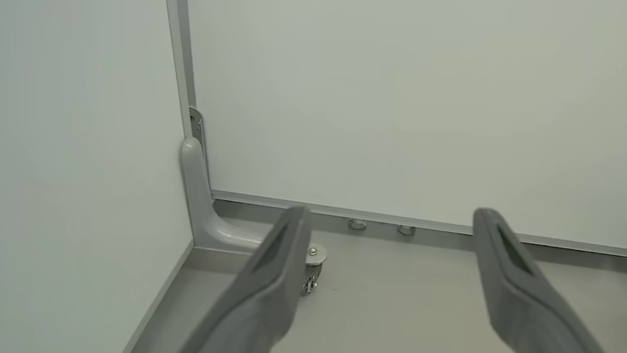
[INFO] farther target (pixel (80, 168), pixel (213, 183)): Pixel (213, 183)
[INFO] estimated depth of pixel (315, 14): 22.8 inches
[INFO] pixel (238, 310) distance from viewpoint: 3.0 inches
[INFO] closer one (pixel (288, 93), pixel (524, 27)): Pixel (524, 27)
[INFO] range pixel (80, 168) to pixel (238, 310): 14.2 inches
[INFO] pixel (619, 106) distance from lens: 22.3 inches
